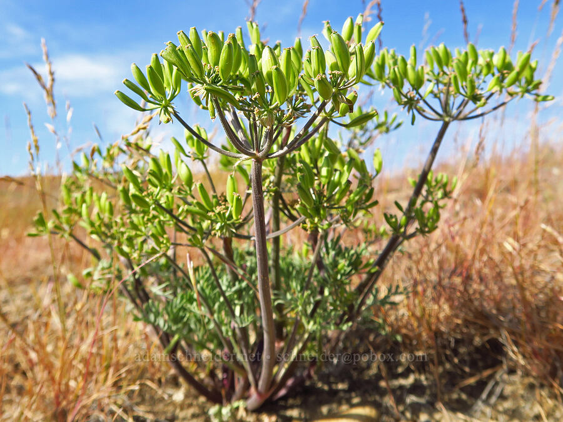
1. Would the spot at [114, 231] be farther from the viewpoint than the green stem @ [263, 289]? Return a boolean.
True
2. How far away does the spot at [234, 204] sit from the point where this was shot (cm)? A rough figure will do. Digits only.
15
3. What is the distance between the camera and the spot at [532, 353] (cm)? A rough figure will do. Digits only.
23
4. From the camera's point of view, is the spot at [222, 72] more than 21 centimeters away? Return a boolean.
False
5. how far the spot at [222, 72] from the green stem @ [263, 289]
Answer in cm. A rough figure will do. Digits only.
7
